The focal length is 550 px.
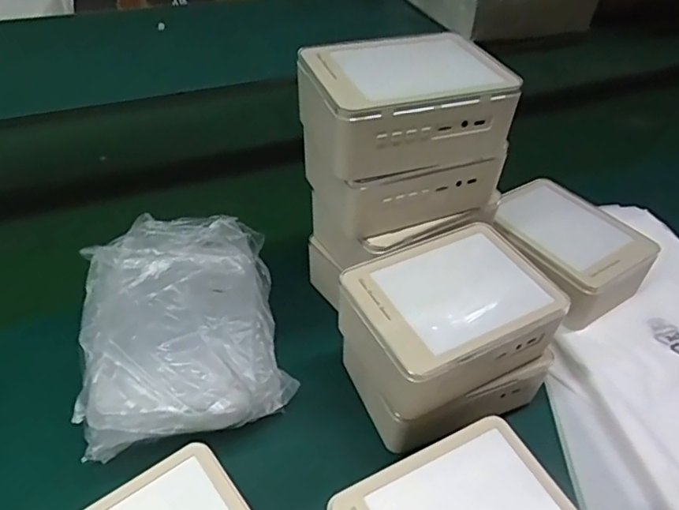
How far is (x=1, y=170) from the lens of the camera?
729 millimetres

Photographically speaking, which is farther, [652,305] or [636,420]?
[652,305]

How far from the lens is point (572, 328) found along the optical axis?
48.9 cm

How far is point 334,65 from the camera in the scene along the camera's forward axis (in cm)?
39.2

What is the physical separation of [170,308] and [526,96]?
2.827 ft

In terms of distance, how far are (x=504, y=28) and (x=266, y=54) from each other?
49.5 cm

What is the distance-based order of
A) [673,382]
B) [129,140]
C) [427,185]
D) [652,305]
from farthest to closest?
[129,140] → [652,305] → [673,382] → [427,185]

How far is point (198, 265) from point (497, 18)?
2.761ft

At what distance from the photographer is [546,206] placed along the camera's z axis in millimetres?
560

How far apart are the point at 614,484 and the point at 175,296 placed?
1.190 feet

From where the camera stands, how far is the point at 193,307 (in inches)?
16.84

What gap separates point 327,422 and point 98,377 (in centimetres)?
17.5

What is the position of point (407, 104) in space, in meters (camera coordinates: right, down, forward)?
(0.044, -0.097, 0.353)

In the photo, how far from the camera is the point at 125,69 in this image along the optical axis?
104.9 cm

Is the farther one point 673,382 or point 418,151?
point 673,382

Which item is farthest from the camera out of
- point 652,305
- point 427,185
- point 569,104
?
point 569,104

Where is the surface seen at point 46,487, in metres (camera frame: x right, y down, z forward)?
(-0.312, 0.247, 0.581)

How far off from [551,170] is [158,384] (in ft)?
3.446

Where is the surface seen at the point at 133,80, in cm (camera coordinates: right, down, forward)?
(-39.9, -33.8, 105.7)

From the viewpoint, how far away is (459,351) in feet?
1.180

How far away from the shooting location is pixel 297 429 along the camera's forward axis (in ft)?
1.409

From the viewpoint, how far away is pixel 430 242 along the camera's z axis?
43.2 centimetres

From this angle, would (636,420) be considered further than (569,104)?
No
